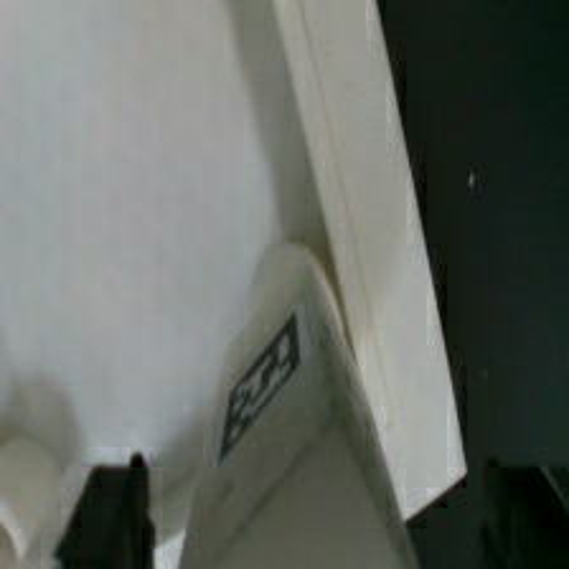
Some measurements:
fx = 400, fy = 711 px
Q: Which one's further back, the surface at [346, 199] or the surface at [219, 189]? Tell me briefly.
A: The surface at [219, 189] is more distant.
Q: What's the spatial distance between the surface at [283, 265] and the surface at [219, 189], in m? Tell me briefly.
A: Somewhere around 0.031 metres.
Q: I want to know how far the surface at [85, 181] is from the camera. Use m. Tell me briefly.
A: 0.150 metres from the camera.
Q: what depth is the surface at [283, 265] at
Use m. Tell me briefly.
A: It's roughly 0.141 metres from the lens.
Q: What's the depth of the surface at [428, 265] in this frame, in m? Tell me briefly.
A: Maybe 0.130 metres.
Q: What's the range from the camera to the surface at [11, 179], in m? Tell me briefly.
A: Approximately 0.150 metres.
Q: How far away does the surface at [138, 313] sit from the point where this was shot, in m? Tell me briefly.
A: Roughly 0.157 metres.
